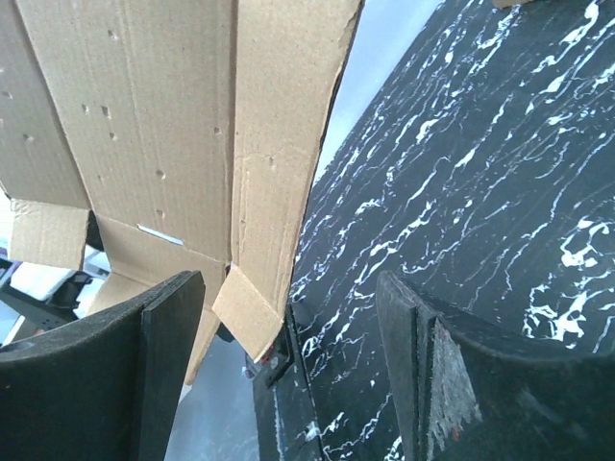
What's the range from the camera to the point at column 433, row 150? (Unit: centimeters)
50.6 centimeters
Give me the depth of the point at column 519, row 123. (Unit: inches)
15.6 inches
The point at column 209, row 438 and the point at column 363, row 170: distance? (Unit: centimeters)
56.0 centimeters
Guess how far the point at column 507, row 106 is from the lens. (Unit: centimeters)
42.3 centimeters
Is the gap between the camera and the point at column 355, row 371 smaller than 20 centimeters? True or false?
false
